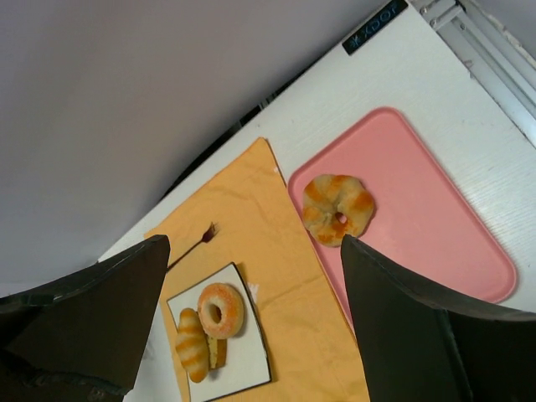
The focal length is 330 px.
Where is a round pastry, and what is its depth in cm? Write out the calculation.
Location: (337, 209)
Endpoints: (312, 180), (358, 235)
Apparent span = √((358 − 312)² + (235 − 180)²) = 72 px
Real span ≈ 10.9 cm
Depth = focal length × real span / apparent span = 330 × 10.9 / 72 = 50.0 cm
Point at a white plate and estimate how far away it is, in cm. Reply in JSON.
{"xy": [246, 368], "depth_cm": 58.1}
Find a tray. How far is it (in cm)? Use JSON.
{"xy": [423, 226], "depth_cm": 44.6}
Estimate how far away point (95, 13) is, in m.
0.41
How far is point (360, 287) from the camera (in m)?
0.12
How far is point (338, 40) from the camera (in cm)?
57.8
